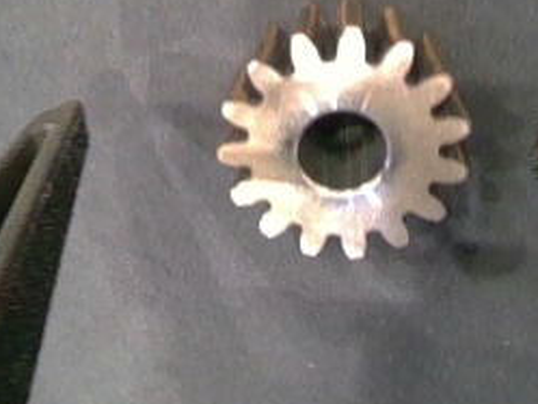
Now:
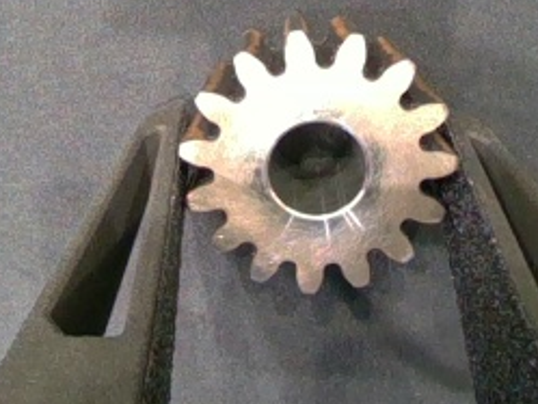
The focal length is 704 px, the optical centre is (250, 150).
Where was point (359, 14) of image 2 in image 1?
[432, 7]
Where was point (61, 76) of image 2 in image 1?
[160, 86]
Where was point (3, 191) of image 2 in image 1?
[118, 188]
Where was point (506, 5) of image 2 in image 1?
out of view
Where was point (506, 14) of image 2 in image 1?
out of view
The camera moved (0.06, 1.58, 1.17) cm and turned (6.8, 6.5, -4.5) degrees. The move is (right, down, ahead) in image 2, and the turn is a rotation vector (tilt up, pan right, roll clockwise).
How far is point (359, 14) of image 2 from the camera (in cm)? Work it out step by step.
In image 1: (432, 7)
Lens distortion: small
Corrected for the turn = (432, 7) rotated by (-6.8, -6.5, 4.5) degrees = (354, 106)
Parallax in y = 106 − 14 = 92 px
Pixels from centre = 106 − 150 = -44 px
Depth = (focal length × move down − pixels from centre × move ahead) / parallax = (704 × 1.58 − (-44) × 1.17) / 92 = (1112.32 − (-51.48)) / 92 = 1163.8 / 92 = 12.7 cm
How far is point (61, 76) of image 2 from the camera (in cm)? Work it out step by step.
In image 1: (160, 86)
Lens distortion: small
Corrected for the turn = (160, 86) rotated by (-6.8, -6.5, 4.5) degrees = (80, 159)
Parallax in y = 159 − 76 = 83 px
Pixels from centre = 159 − 150 = 9 px
Depth = (focal length × move down − pixels from centre × move ahead) / parallax = (704 × 1.58 − 9 × 1.17) / 83 = (1112.32 − 10.53) / 83 = 1101.79 / 83 = 13.3 cm
